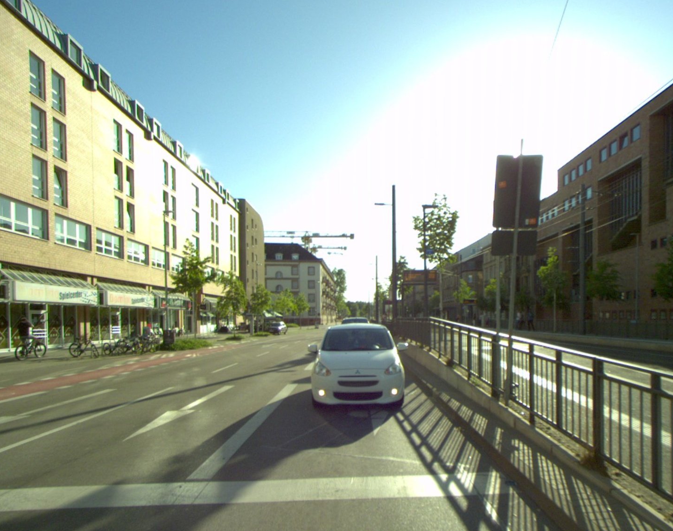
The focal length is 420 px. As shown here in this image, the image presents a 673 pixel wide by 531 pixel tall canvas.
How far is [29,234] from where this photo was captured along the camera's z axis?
24.1m

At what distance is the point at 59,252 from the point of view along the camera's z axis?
26003 millimetres

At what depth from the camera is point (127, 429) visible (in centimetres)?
687

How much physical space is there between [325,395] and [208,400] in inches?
140

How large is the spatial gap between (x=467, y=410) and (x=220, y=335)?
135ft

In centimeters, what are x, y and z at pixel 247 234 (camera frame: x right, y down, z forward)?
(-1328, -434, 6615)

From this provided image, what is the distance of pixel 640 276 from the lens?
39.3 meters

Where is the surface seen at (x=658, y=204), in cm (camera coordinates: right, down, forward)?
(2971, -548, 3868)

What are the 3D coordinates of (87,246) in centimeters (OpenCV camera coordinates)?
(-1618, -103, 2913)

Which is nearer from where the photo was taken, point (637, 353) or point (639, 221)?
point (637, 353)

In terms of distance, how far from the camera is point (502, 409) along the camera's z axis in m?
5.42

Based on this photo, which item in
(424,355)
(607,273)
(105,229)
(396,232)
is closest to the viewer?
(424,355)

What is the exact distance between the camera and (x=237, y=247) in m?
63.1

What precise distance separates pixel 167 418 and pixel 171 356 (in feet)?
52.1

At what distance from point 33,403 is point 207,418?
5204mm

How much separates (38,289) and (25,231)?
12.8 feet

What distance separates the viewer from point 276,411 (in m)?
7.73

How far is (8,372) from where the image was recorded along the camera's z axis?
53.5 ft

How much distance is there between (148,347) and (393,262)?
49.6 ft

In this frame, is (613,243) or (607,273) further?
(613,243)

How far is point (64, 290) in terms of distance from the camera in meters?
25.3

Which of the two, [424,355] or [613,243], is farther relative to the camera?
[613,243]

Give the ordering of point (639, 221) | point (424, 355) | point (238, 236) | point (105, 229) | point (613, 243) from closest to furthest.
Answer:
1. point (424, 355)
2. point (105, 229)
3. point (639, 221)
4. point (613, 243)
5. point (238, 236)
